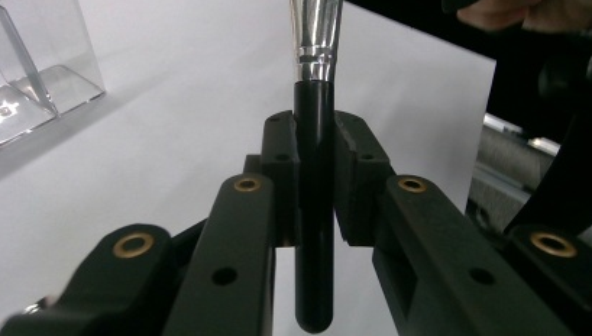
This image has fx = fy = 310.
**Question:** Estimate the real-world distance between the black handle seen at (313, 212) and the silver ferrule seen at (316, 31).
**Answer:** roughly 2.1 inches

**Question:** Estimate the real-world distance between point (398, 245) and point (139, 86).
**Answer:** roughly 10.6 inches

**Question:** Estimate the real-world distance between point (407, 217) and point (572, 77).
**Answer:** roughly 12.7 inches

